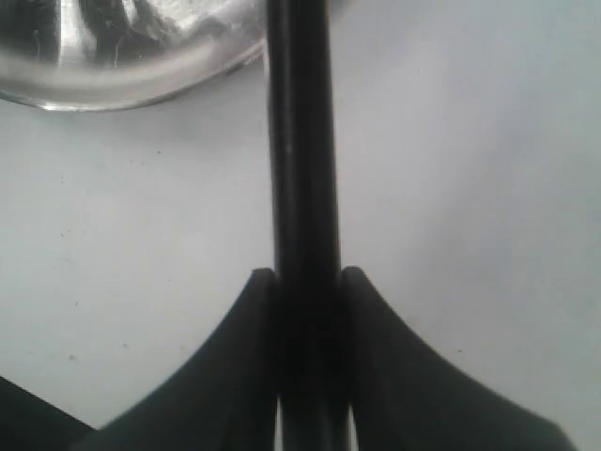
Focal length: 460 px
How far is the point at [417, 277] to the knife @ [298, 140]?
Approx. 11.8cm
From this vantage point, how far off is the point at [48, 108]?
Approx. 19.4cm
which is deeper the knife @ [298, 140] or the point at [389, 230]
The point at [389, 230]
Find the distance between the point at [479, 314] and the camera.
Approx. 20.1cm
